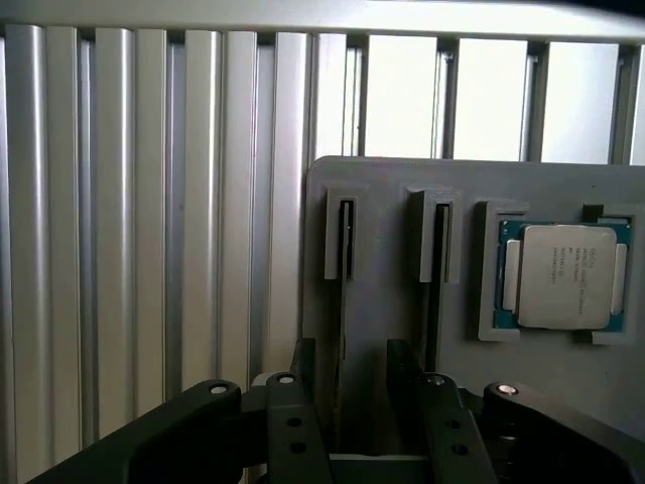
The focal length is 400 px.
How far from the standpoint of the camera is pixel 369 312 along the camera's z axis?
0.176 m

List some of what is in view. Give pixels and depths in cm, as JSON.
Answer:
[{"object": "thin dark ram stick", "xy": [347, 242], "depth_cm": 15.0}, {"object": "grey slotted holder", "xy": [383, 182], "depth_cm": 17.3}, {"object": "ribbed aluminium counter", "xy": [151, 202], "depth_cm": 18.1}]

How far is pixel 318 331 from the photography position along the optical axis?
0.180 meters

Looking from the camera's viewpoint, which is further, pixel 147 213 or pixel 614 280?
pixel 147 213

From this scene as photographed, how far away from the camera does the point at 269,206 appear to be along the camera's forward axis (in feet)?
0.599

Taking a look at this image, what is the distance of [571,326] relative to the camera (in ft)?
0.525

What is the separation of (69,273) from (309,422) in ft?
0.501

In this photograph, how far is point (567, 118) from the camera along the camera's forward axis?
0.175 meters

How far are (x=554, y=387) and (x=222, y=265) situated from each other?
16.0 cm

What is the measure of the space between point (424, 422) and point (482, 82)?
151mm

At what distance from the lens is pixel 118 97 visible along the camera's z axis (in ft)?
0.584

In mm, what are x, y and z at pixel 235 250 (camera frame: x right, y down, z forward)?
(-40, 2, 182)

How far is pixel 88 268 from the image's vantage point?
18.5 cm

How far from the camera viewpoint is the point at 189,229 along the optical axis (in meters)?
0.181

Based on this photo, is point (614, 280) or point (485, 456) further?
point (614, 280)

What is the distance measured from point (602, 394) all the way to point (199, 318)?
186mm

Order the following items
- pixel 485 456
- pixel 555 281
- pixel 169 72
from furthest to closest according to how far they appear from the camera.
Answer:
pixel 169 72, pixel 555 281, pixel 485 456

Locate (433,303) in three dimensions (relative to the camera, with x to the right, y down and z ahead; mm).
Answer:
(45, 23, 159)
